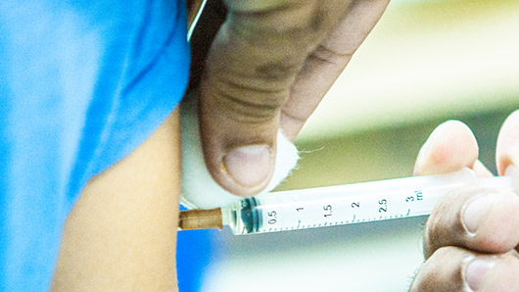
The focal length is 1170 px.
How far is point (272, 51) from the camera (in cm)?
36.6
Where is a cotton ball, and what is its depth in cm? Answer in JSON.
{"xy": [201, 174], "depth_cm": 39.9}
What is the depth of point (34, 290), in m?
0.326
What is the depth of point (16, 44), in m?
0.318
